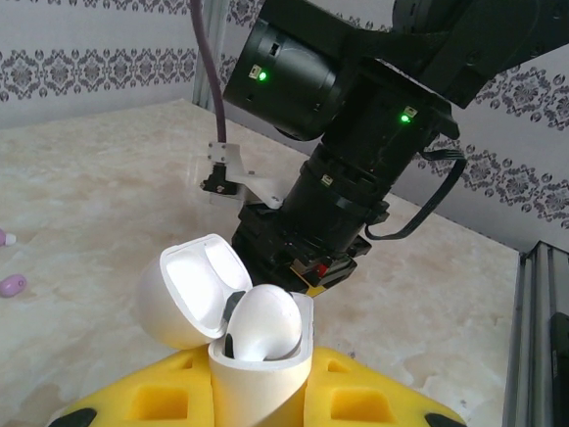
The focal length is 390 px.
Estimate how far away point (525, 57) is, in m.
0.192
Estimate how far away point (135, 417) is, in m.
0.067
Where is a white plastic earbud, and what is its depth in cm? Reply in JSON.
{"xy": [264, 326], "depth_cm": 7.8}
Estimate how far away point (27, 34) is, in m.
0.549
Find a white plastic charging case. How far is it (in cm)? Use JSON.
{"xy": [186, 287], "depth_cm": 7.8}
